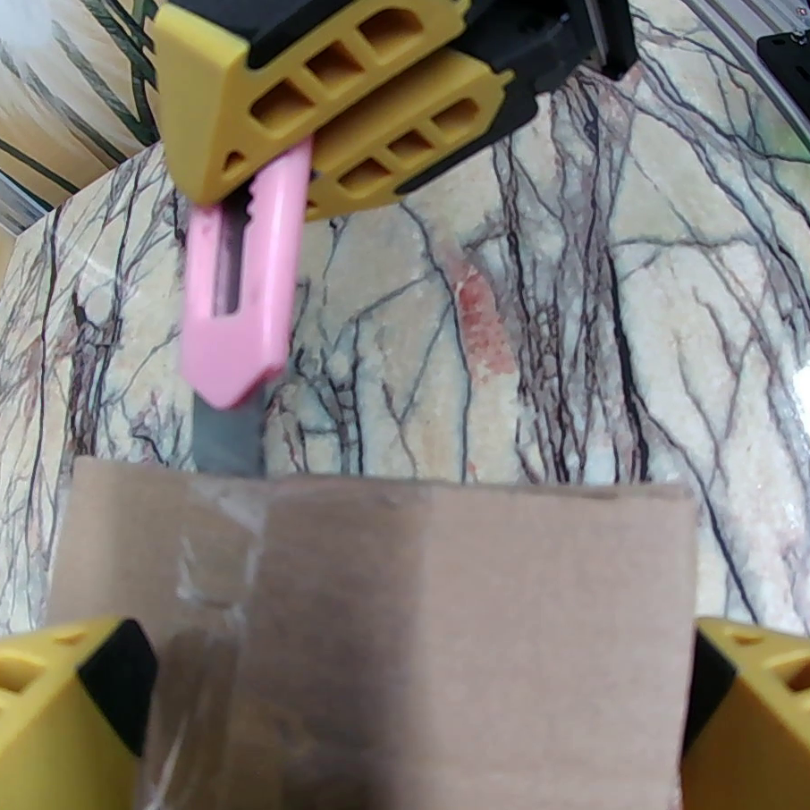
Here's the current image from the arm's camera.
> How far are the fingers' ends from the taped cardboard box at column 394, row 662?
That's about 1.7 cm.
